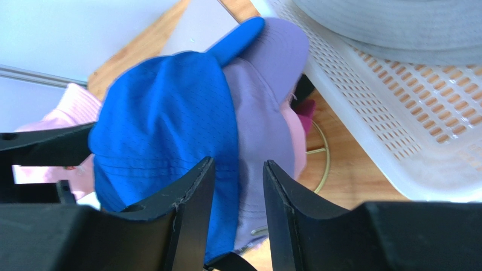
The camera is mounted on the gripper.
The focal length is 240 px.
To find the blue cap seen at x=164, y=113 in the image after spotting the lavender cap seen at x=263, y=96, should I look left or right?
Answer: Left
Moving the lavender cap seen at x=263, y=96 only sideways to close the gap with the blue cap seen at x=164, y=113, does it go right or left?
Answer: Left
